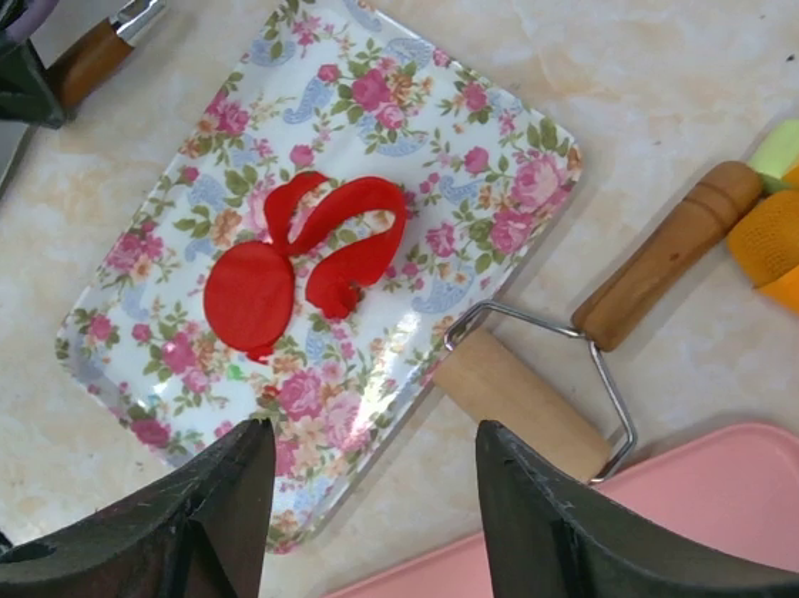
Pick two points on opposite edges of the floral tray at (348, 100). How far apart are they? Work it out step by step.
Real span ≈ 29.5 cm
Edge pixels: (167, 459), (452, 61)
Span in the image = √((452 − 167)² + (459 − 61)²) = 490 px
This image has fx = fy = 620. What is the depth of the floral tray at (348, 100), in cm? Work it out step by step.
Distance = focal length × real span / span in the image = 620 × 29.5 / 490 = 37.3 cm
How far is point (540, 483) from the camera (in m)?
0.10
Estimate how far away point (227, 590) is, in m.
0.10
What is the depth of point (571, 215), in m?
0.35
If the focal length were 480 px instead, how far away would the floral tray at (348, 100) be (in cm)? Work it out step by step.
Distance = focal length × real span / span in the image = 480 × 29.5 / 490 = 28.9 cm
